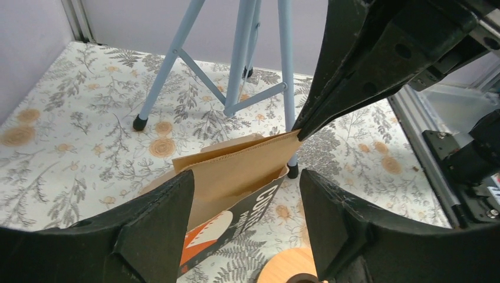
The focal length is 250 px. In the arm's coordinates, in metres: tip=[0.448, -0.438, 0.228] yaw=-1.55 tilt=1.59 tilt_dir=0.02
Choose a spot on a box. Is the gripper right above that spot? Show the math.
Box: at (223, 216)
Where the gripper would land: (221, 272)
Error right in the image ≈ -0.009 m
Error up in the image ≈ 0.019 m
Image right, in the arm's axes = (cos(yaw), sin(yaw)) = (cos(-1.55), sin(-1.55)) = (0.021, -1.000)
Image up, in the arm's axes = (-sin(yaw), cos(yaw)) = (1.000, 0.021)
Move = error right × image right + error up × image up = -0.009 × (0.021, -1.000) + 0.019 × (1.000, 0.021) = (0.019, 0.009) m
New position = tip + move = (0.448, -0.438) + (0.019, 0.009) = (0.467, -0.429) m
Length of the move = √(0.019² + 0.009²) = 0.021 m
Lined up (within 0.02 m)? 0.021 ≥ 0.02, so no
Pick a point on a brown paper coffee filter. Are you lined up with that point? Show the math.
Brown paper coffee filter: at (290, 268)
Where the gripper would land: (221, 272)
Error right in the image ≈ 0.079 m
Error up in the image ≈ 0.001 m
Image right, in the arm's axes = (cos(yaw), sin(yaw)) = (cos(-1.55), sin(-1.55)) = (0.021, -1.000)
Image up, in the arm's axes = (-sin(yaw), cos(yaw)) = (1.000, 0.021)
Move = error right × image right + error up × image up = 0.079 × (0.021, -1.000) + 0.001 × (1.000, 0.021) = (0.003, -0.079) m
New position = tip + move = (0.448, -0.438) + (0.003, -0.079) = (0.451, -0.517) m
Length of the move = √(0.003² + (-0.079)²) = 0.079 m
Lined up (within 0.02 m)? 0.079 ≥ 0.02, so no
